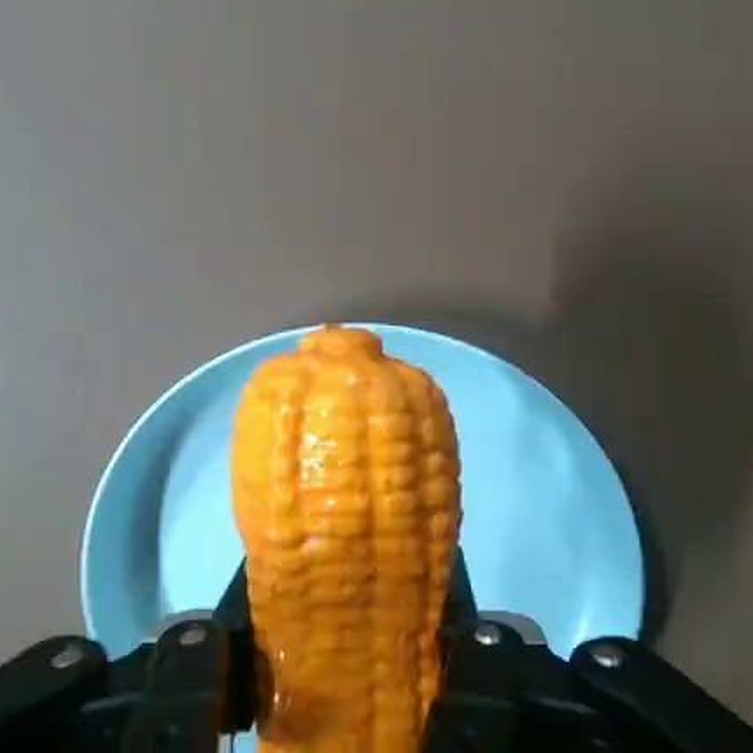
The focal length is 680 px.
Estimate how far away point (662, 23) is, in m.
0.202
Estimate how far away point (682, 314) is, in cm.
21.9
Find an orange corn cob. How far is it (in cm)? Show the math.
Position in the image: (345, 464)
Edges: (244, 539), (456, 539)
Size in the image = 456 − 244 = 212 px
Real size ≈ 3.8 cm
Depth = focal length × real size / size in the image = 680 × 3.8 / 212 = 12.2 cm
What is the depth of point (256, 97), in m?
0.209
